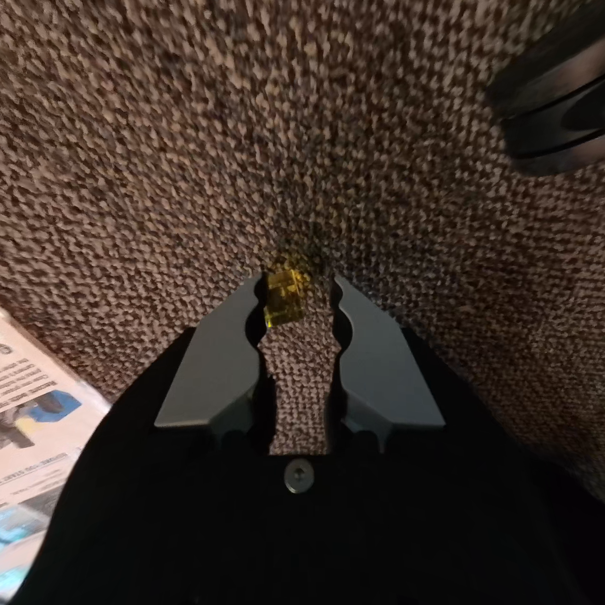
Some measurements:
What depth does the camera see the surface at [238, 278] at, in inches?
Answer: 6.4 in.
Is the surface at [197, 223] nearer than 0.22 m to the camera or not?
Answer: Yes.
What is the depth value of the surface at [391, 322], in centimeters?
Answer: 9.8 cm.
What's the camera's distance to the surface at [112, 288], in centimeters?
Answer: 15.7 cm.
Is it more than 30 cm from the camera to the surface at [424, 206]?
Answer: No.
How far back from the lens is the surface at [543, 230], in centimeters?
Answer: 17.2 cm.
